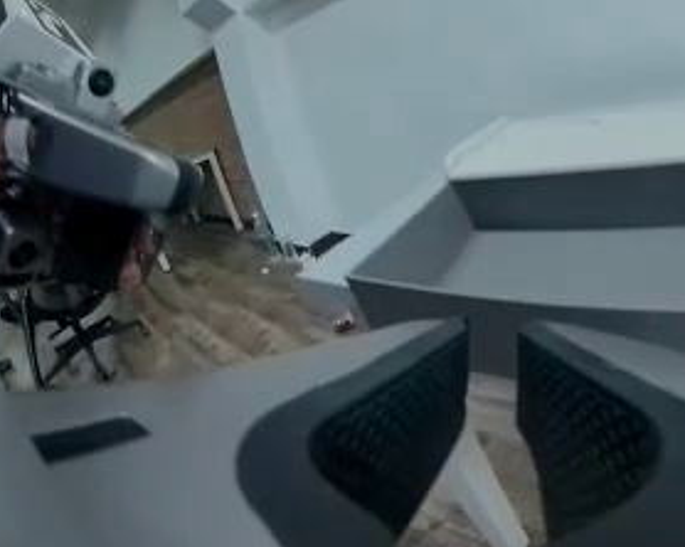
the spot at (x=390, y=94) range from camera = 148 cm
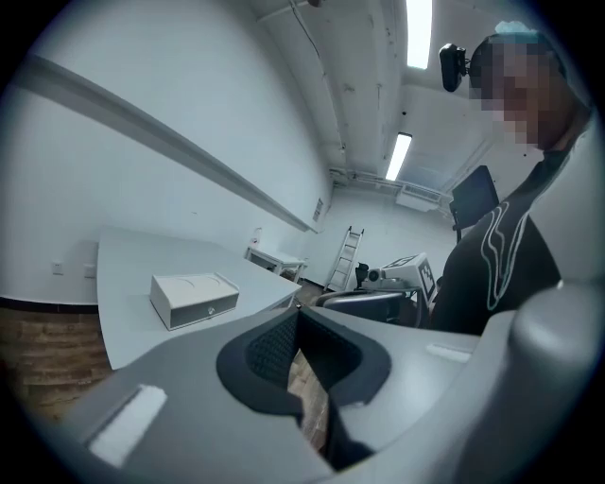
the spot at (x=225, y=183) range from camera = 129 cm
